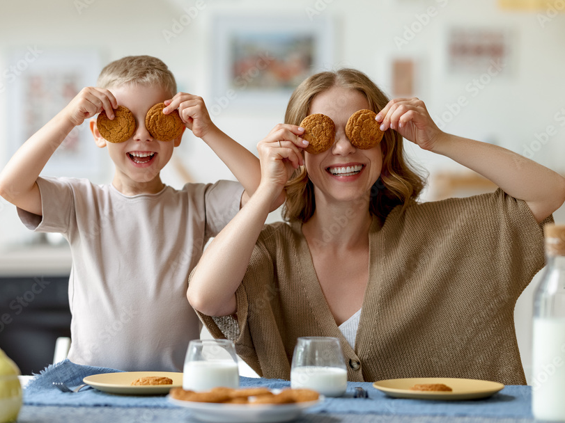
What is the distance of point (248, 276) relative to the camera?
1452 millimetres

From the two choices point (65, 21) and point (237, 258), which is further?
point (65, 21)

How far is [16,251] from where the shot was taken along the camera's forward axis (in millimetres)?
3603

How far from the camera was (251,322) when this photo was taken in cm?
142

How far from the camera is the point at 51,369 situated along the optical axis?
4.08 ft

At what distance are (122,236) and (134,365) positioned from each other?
308 mm

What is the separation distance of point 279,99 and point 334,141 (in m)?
2.42

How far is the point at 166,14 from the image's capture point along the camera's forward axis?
387cm

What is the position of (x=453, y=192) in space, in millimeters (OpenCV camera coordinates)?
(991, -111, 3737)

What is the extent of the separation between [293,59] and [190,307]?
8.59 feet

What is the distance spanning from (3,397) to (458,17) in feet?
11.6

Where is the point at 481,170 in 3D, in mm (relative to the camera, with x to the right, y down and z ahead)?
(462, -95, 1499)

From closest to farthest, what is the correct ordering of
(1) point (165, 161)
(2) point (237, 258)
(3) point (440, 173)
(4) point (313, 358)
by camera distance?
(4) point (313, 358) < (2) point (237, 258) < (1) point (165, 161) < (3) point (440, 173)

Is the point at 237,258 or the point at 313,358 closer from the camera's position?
the point at 313,358

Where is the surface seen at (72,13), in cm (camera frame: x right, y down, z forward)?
(-127, -120, 386)

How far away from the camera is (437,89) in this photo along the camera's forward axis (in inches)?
151

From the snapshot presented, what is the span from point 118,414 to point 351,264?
75 centimetres

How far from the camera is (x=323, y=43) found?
3853 millimetres

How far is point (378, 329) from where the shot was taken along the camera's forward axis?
1.43 metres

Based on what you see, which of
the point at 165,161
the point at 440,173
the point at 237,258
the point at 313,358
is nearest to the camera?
the point at 313,358

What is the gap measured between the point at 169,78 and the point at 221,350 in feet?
2.68

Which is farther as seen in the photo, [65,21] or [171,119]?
[65,21]

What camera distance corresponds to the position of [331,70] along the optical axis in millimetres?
1693
